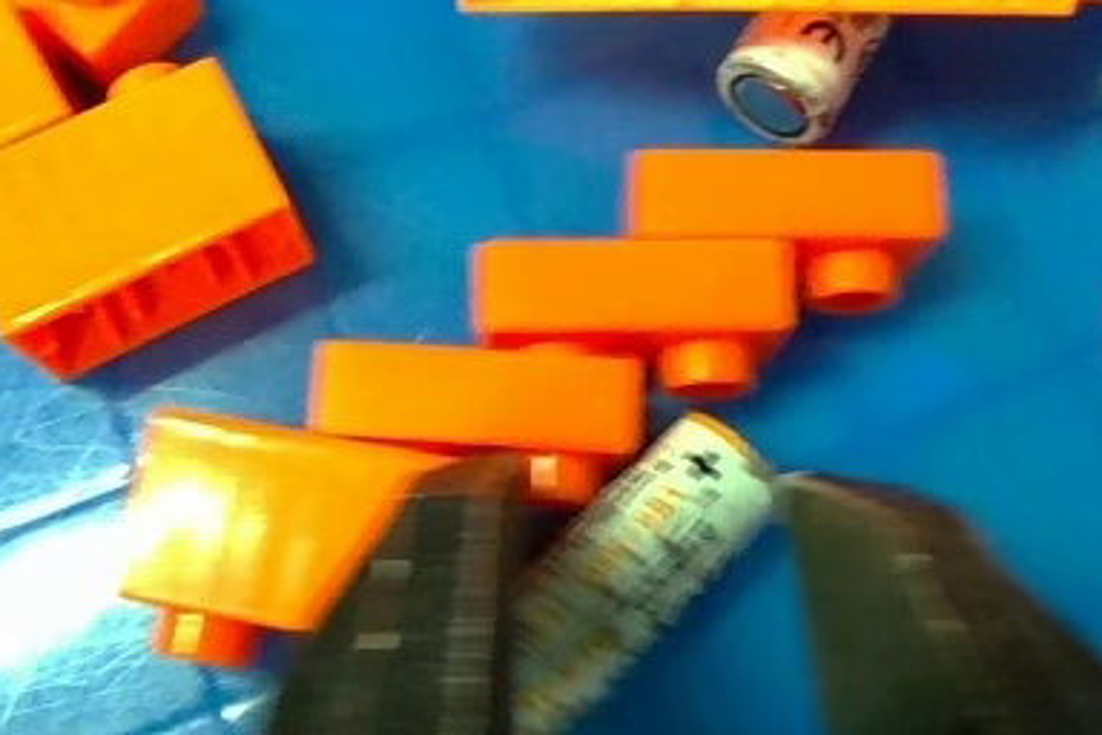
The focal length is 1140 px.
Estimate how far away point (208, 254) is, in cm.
11.5
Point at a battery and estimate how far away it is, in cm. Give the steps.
Location: (629, 567)
Endpoints: (561, 537), (662, 631)
Apparent size = sqrt((662 - 561)^2 + (631 - 537)^2) = 138 px
Physical size ≈ 1.3 cm
Distance = focal length * physical size / apparent size = 1140 * 1.3 / 138 = 10.7 cm
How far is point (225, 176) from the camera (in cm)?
10.8
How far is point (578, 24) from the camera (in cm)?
12.9
